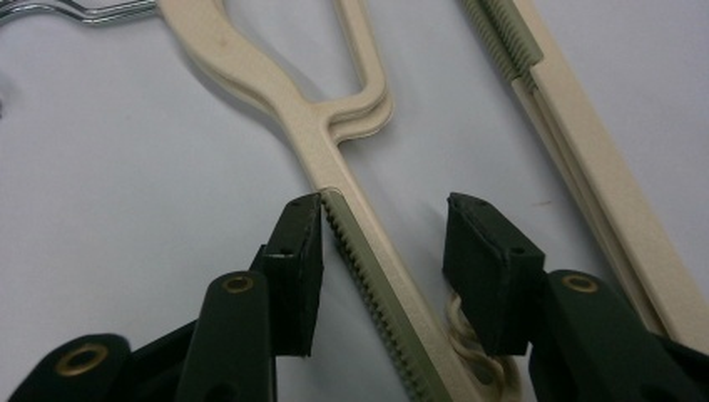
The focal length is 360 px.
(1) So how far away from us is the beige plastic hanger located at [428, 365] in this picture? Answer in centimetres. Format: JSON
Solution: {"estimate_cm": 8.9}
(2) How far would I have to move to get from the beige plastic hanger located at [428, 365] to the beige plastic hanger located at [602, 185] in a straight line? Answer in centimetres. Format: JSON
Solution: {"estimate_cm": 7.0}
